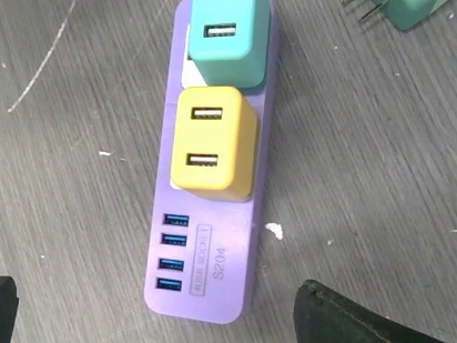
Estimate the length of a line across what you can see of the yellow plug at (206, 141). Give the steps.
Real size ~ 3.4 cm
Opposite edges: (174, 139), (256, 146)
Size in the image = sqrt((256 - 174)**2 + (146 - 139)**2) = 82 px
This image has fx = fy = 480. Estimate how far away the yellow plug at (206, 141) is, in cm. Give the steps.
Distance = focal length * real size / size in the image = 480 * 3.4 / 82 = 19.9 cm
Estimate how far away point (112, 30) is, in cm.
28.1
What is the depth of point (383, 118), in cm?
23.3
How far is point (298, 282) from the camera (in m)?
0.242
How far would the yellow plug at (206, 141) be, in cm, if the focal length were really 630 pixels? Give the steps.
Distance = focal length * real size / size in the image = 630 * 3.4 / 82 = 26.1 cm
